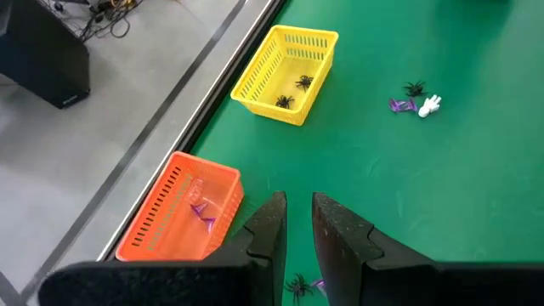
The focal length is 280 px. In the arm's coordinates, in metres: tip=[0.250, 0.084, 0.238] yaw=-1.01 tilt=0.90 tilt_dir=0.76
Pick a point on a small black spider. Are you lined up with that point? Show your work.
Small black spider: at (287, 100)
Where the gripper would land if lowered vertically: (335, 274)
Error right in the picture ≈ -0.045 m
Error up in the picture ≈ 0.255 m
Picture right, in the arm's axes = (cos(yaw), sin(yaw)) = (cos(-1.01), sin(-1.01)) = (0.532, -0.847)
Picture up, in the arm's axes = (-sin(yaw), cos(yaw)) = (0.847, 0.532)
Move = error right × picture right + error up × picture up = -0.045 × (0.532, -0.847) + 0.255 × (0.847, 0.532) = (0.192, 0.174) m
Goal = tip + move = (0.250, 0.084) + (0.192, 0.174) = (0.442, 0.258) m
Distance to move = √(0.192² + 0.174²) = 0.259 m
Lined up (within 0.02 m)? 0.259 ≥ 0.02, so no
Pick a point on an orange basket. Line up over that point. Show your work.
Orange basket: at (168, 235)
Where the gripper would land if lowered vertically: (335, 274)
Error right in the picture ≈ -0.224 m
Error up in the picture ≈ 0.058 m
Picture right, in the arm's axes = (cos(yaw), sin(yaw)) = (cos(-1.01), sin(-1.01)) = (0.532, -0.847)
Picture up, in the arm's axes = (-sin(yaw), cos(yaw)) = (0.847, 0.532)
Move = error right × picture right + error up × picture up = -0.224 × (0.532, -0.847) + 0.058 × (0.847, 0.532) = (-0.070, 0.221) m
Goal = tip + move = (0.250, 0.084) + (-0.070, 0.221) = (0.180, 0.305) m
Distance to move = √((-0.070)² + 0.221²) = 0.232 m
Lined up before the move (within 0.02 m)? 0.232 ≥ 0.02, so no
